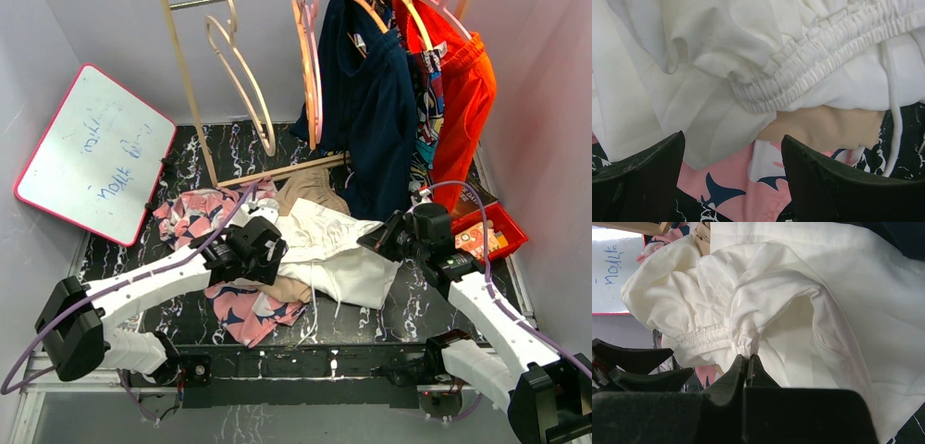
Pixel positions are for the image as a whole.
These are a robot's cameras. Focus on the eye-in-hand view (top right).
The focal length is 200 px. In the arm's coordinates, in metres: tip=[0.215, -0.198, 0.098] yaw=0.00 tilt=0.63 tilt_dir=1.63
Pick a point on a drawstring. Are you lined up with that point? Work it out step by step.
Drawstring: pixel (896, 92)
Going straight down, the gripper lands at: (732, 131)
Gap right in the image ≈ 0.135 m
Gap up in the image ≈ 0.029 m
Image right, in the arm's axes = (cos(yaw), sin(yaw)) = (cos(0.00), sin(0.00)) = (1.000, 0.000)
Image up, in the arm's axes = (-sin(yaw), cos(yaw)) = (0.000, 1.000)
Move = gap right × image right + gap up × image up = 0.135 × (1.000, 0.000) + 0.029 × (0.000, 1.000) = (0.135, 0.029) m
Goal = tip + move = (0.215, -0.198) + (0.135, 0.029) = (0.350, -0.169) m
Length of the move = √(0.135² + 0.029²) = 0.138 m
Lined up (within 0.02 m)? 0.138 ≥ 0.02, so no
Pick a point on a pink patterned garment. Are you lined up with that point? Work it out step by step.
Pink patterned garment: pixel (727, 189)
Going straight down, the gripper lands at: (732, 131)
Gap right in the image ≈ -0.011 m
Gap up in the image ≈ -0.101 m
Image right, in the arm's axes = (cos(yaw), sin(yaw)) = (cos(0.00), sin(0.00)) = (1.000, 0.000)
Image up, in the arm's axes = (-sin(yaw), cos(yaw)) = (0.000, 1.000)
Move = gap right × image right + gap up × image up = -0.011 × (1.000, 0.000) + (-0.101) × (0.000, 1.000) = (-0.011, -0.101) m
Goal = tip + move = (0.215, -0.198) + (-0.011, -0.101) = (0.204, -0.299) m
Length of the move = √((-0.011)² + (-0.101)²) = 0.102 m
Lined up (within 0.02 m)? 0.102 ≥ 0.02, so no
